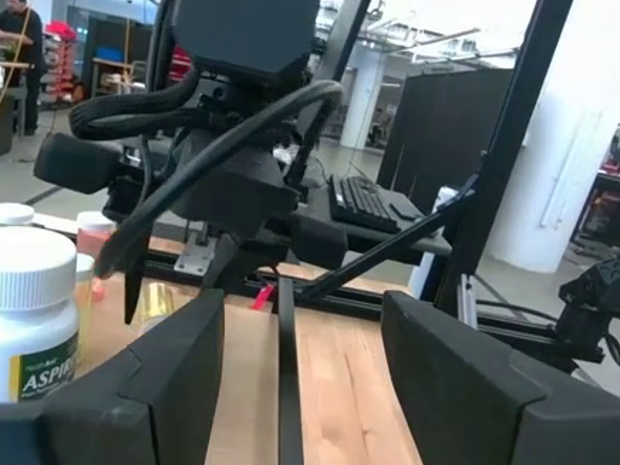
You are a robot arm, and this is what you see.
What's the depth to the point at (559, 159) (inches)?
155.7in

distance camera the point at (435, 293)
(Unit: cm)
83.9cm

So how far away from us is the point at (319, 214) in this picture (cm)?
106.9cm

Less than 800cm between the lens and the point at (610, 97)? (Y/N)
Y

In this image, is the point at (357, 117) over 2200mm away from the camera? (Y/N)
Y

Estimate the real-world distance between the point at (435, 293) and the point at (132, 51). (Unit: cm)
501.5cm

